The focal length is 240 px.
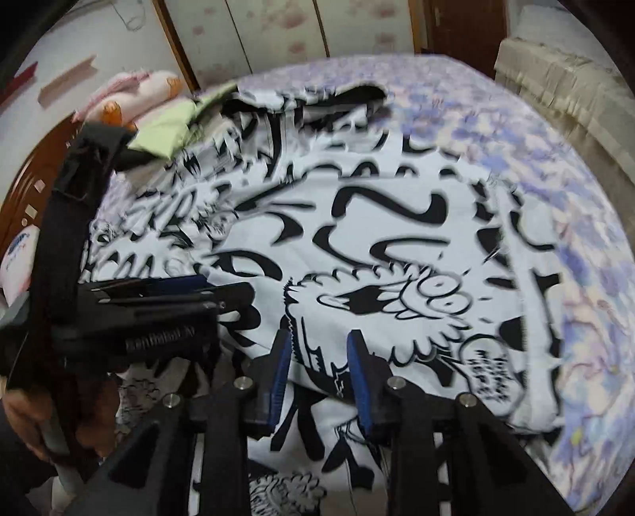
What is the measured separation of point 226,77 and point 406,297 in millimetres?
2476

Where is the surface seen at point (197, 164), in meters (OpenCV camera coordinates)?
(-0.208, -0.185, 0.349)

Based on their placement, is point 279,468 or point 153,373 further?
point 153,373

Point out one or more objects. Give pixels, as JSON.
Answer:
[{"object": "bed", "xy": [535, 167]}]

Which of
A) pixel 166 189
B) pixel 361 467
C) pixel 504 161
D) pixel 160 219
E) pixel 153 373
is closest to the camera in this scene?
pixel 361 467

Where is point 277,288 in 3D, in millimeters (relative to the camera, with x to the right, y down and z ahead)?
(-32, 12, 190)

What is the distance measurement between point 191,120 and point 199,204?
0.783 feet

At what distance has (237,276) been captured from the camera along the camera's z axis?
0.205 m

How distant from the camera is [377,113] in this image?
35.2cm

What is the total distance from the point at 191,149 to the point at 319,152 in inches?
9.27

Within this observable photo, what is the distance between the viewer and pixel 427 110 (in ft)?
1.105

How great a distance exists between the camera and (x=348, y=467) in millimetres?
113

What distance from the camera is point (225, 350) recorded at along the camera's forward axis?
18.1cm

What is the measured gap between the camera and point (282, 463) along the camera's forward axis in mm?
125

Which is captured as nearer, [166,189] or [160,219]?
[160,219]

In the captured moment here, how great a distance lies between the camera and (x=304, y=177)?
0.273m

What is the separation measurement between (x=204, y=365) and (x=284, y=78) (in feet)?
3.547

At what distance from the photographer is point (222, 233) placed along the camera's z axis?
0.250m
